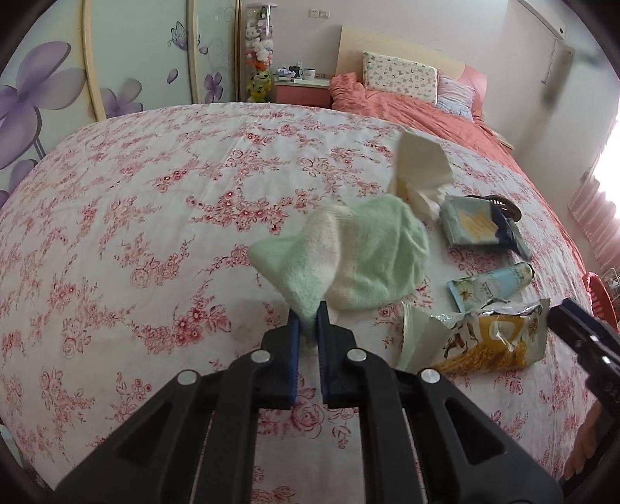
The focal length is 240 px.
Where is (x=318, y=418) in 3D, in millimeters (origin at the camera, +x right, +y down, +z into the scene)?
(5, 84, 101)

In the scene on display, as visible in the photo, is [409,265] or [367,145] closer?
[409,265]

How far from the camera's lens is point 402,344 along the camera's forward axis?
0.13 metres

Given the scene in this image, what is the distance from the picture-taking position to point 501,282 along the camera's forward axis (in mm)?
144

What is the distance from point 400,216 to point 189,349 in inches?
5.67

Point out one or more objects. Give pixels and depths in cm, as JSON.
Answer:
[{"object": "green cloth", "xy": [364, 252], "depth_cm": 12.9}, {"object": "pale blue tube", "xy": [490, 285], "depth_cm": 14.5}, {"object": "blue-and-cream packet", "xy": [475, 227], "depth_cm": 17.4}, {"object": "coral duvet", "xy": [419, 107], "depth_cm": 138.1}, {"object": "bed", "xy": [136, 201], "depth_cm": 18.2}, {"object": "yellow snack wrapper", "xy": [492, 341], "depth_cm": 10.6}]

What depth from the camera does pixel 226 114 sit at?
319 millimetres

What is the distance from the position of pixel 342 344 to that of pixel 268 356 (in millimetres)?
28

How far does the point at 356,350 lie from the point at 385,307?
7.4 cm

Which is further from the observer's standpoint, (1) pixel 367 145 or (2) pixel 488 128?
(2) pixel 488 128

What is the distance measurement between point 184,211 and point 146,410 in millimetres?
166

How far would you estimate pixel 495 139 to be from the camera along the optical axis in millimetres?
1384

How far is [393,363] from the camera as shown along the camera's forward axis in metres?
0.12

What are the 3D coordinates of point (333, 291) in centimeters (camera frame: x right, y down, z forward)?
(1.3, 2.1, 12.7)

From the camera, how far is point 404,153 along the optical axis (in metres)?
0.14

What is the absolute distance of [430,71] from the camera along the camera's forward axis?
4.483ft

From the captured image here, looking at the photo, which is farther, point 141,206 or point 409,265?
point 141,206

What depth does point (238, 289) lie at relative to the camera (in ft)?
0.47
